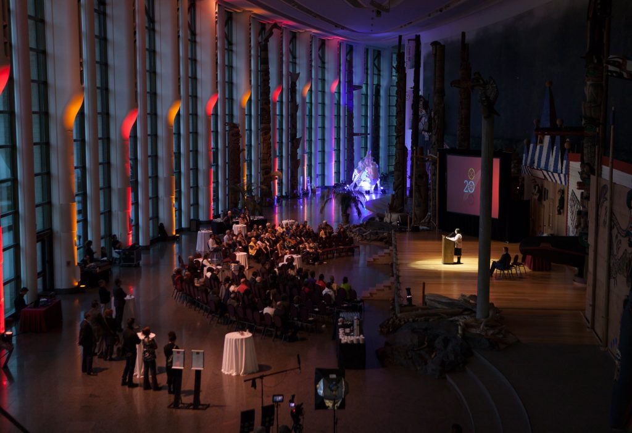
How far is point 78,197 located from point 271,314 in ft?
28.7

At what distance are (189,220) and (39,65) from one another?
11.5 m

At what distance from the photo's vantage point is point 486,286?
537 inches

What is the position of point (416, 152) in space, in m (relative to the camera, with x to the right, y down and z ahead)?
(3.66, -2.34, 26.52)

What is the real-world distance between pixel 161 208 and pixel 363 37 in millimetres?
23247

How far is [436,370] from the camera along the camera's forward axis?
12.3m

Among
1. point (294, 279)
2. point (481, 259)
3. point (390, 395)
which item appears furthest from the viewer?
point (294, 279)

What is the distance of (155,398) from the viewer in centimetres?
1136

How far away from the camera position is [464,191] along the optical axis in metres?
24.3

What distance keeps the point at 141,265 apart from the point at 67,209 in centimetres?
391

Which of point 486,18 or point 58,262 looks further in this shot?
point 486,18

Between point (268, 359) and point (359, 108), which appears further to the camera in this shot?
point (359, 108)

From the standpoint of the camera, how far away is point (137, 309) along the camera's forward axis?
16469mm

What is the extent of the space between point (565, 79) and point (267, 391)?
1552 centimetres

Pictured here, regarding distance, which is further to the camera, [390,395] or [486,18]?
[486,18]

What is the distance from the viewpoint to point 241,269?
683 inches

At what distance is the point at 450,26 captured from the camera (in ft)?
123

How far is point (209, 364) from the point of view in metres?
12.9

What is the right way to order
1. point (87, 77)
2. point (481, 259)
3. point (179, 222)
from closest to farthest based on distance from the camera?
point (481, 259), point (87, 77), point (179, 222)

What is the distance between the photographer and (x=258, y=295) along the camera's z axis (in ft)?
51.9

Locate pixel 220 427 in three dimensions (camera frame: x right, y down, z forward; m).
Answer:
(-1.34, 2.97, 10.27)

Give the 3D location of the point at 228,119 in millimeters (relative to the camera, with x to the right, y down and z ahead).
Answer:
(-4017, -4442, 33656)

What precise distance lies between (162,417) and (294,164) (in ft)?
94.1
